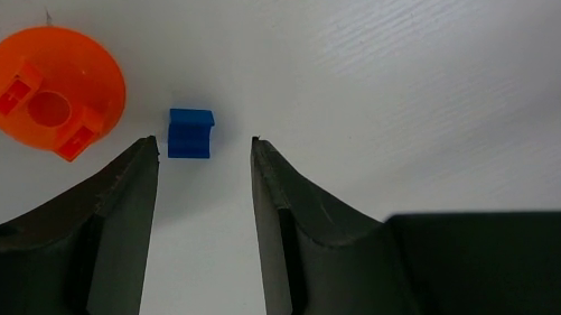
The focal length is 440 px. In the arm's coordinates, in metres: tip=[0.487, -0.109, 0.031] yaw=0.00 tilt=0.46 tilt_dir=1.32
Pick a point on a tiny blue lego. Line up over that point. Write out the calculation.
Tiny blue lego: at (189, 127)
Spot straight below the gripper: (200, 135)
Gap right in the image ≈ -0.004 m
Gap up in the image ≈ 0.003 m
Image right, in the arm's axes = (cos(yaw), sin(yaw)) = (cos(0.00), sin(0.00)) = (1.000, 0.000)
Image up, in the arm's axes = (-sin(yaw), cos(yaw)) = (0.000, 1.000)
Move = gap right * image right + gap up * image up = -0.004 * (1.000, 0.000) + 0.003 * (0.000, 1.000) = (-0.004, 0.003) m
New position = tip + move = (0.487, -0.109) + (-0.004, 0.003) = (0.483, -0.106) m
Length of the move = sqrt((-0.004)^2 + 0.003^2) = 0.005 m
Lined up before the move (within 0.02 m)? 0.005 < 0.02, so yes
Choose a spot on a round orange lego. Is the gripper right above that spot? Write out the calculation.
Round orange lego: at (50, 86)
Spot straight below the gripper: (200, 135)
Gap right in the image ≈ -0.048 m
Gap up in the image ≈ 0.023 m
Image right, in the arm's axes = (cos(yaw), sin(yaw)) = (cos(0.00), sin(0.00)) = (1.000, 0.000)
Image up, in the arm's axes = (-sin(yaw), cos(yaw)) = (0.000, 1.000)
Move = gap right * image right + gap up * image up = -0.048 * (1.000, 0.000) + 0.023 * (0.000, 1.000) = (-0.048, 0.023) m
New position = tip + move = (0.487, -0.109) + (-0.048, 0.023) = (0.439, -0.086) m
Length of the move = sqrt((-0.048)^2 + 0.023^2) = 0.053 m
Lined up (within 0.02 m)? 0.053 >= 0.02, so no
